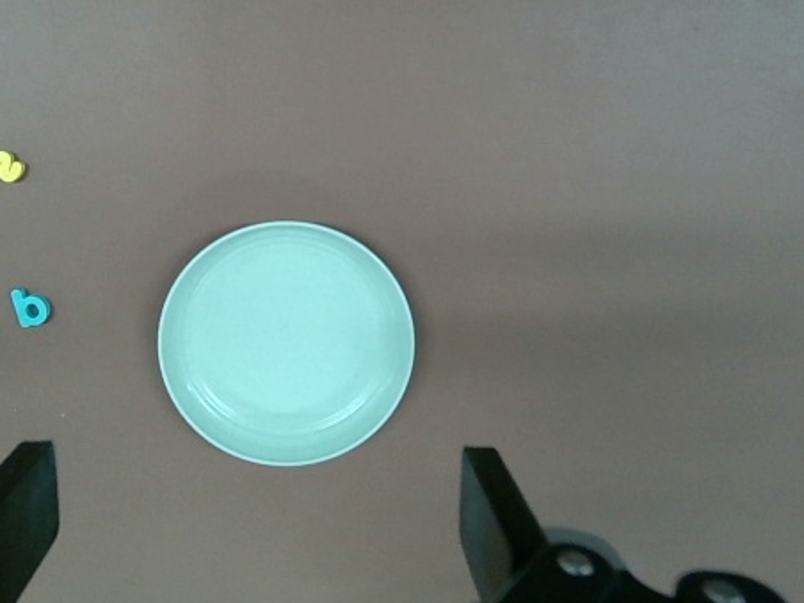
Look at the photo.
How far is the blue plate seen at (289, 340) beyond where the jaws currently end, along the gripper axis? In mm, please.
Something like 381 mm.

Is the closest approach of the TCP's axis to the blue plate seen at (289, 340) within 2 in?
no

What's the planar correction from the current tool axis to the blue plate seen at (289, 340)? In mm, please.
You'd move 3 mm left and 89 mm down.

